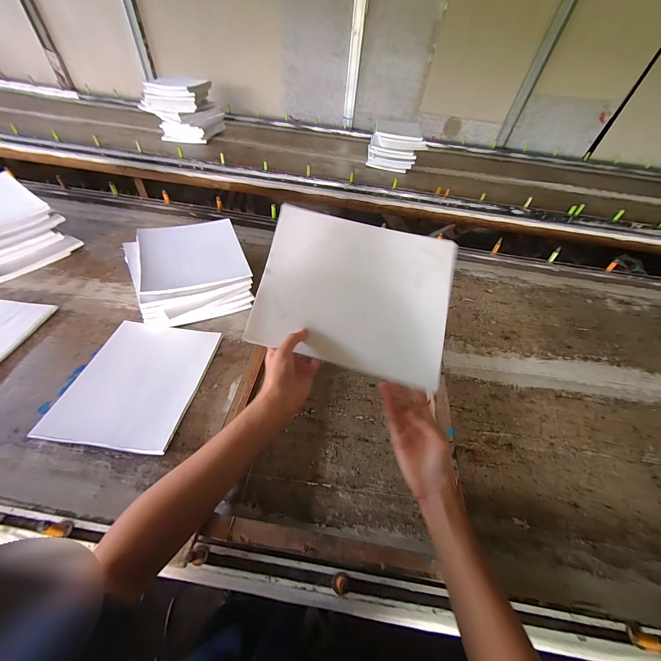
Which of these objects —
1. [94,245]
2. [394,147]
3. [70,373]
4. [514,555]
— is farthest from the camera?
[394,147]

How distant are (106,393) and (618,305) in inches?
53.59

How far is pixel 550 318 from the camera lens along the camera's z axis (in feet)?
2.607

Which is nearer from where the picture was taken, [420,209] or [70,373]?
[70,373]

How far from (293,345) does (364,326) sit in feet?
0.353

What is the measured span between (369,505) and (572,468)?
39.9 centimetres

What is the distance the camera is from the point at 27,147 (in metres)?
1.355

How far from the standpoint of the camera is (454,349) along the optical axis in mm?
691

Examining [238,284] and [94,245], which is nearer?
[238,284]

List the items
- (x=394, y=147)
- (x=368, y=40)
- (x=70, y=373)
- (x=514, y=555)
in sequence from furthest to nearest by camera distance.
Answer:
(x=368, y=40)
(x=394, y=147)
(x=70, y=373)
(x=514, y=555)

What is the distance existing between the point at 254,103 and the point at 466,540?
247.9 centimetres

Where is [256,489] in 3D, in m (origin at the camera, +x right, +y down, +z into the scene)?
(-0.122, 0.260, 0.456)

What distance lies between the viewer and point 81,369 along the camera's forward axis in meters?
0.562

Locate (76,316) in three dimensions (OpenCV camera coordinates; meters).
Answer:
(-0.595, -0.034, 0.654)

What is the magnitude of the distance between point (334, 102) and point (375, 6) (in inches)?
19.25

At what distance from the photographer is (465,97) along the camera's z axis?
1.858 meters

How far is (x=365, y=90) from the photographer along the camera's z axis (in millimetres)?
1881

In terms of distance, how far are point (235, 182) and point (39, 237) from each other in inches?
30.54

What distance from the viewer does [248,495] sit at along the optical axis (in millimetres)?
451

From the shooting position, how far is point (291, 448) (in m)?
0.508

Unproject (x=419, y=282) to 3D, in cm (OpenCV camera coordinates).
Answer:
(12.8, -6.8, 40.0)

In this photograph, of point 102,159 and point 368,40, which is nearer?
point 102,159

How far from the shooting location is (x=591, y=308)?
33.01 inches
